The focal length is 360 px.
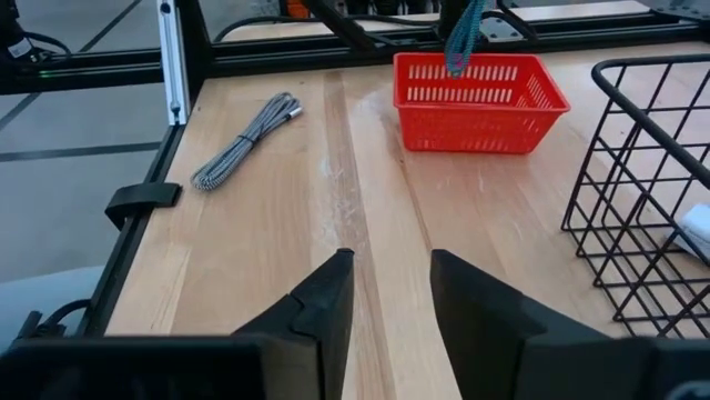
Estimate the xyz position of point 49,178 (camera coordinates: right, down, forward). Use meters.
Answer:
(-1.420, -0.112, 1.643)

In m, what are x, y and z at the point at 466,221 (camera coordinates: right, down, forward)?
(0.090, 0.016, 0.295)

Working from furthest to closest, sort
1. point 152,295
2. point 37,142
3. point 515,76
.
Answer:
point 37,142, point 515,76, point 152,295

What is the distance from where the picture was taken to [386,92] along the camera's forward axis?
1.452ft

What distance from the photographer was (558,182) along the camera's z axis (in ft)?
1.068

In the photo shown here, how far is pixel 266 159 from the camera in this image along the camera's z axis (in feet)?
1.166

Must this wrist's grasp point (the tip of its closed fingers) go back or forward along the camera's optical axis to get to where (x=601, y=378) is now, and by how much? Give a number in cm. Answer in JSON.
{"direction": "back", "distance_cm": 6.8}

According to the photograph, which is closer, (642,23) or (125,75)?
(125,75)

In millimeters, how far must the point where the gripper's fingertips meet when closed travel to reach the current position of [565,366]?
64

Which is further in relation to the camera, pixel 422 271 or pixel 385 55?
pixel 385 55

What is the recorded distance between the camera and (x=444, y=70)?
0.396m

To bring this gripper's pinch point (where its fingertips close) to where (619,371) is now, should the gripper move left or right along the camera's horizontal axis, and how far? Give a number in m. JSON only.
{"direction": "right", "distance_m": 0.018}

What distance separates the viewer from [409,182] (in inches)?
12.93

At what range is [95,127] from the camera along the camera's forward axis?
6.361 feet

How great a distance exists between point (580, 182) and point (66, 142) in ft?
7.616

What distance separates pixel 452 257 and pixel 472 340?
2.7 cm

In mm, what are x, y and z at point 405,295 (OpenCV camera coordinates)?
(34, 64, 249)

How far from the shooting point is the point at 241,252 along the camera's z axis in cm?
27.6

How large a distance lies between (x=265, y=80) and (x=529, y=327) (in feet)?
1.553

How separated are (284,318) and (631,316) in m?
0.265

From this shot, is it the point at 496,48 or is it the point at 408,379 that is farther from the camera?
the point at 496,48

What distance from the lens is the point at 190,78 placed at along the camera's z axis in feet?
1.456

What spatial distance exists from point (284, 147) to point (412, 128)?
0.131m

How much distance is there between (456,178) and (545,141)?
11.6 cm

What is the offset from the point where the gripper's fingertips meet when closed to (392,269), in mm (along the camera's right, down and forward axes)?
(16, 30, 154)

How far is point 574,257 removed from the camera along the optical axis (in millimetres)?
268

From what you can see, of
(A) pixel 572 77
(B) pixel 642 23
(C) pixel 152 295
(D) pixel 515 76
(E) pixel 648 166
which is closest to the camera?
(C) pixel 152 295
